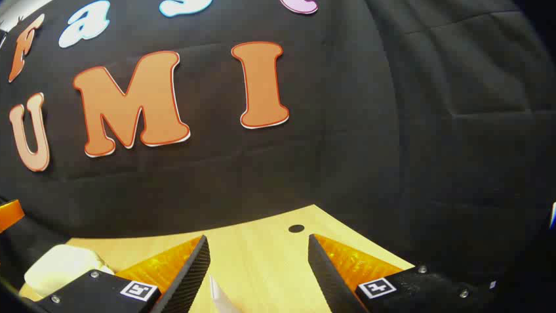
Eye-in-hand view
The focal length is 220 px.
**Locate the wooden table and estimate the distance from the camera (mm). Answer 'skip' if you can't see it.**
x=265, y=271, 474 millimetres

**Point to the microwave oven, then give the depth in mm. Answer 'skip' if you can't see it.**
skip

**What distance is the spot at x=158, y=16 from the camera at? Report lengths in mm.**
442 millimetres

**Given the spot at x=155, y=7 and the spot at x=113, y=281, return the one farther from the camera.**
the spot at x=155, y=7

